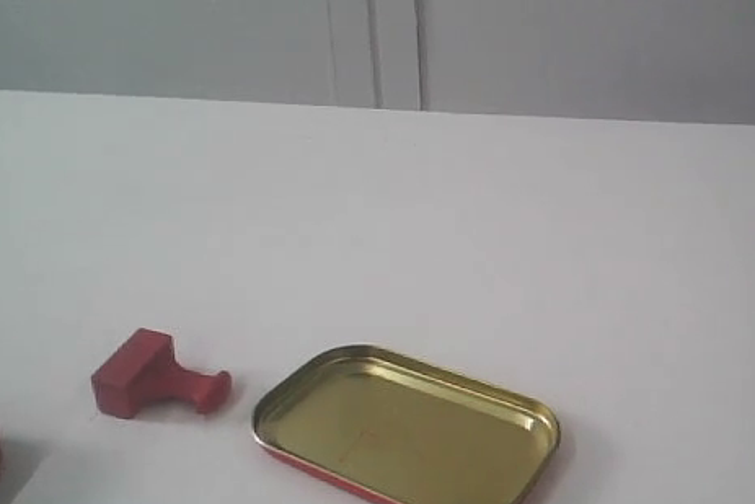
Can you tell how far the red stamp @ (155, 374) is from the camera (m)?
approx. 0.383 m

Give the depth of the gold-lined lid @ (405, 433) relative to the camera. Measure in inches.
approx. 14.5 in

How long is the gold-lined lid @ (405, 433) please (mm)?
approx. 133 mm

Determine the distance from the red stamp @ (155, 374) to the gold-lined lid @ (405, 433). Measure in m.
approx. 0.123 m

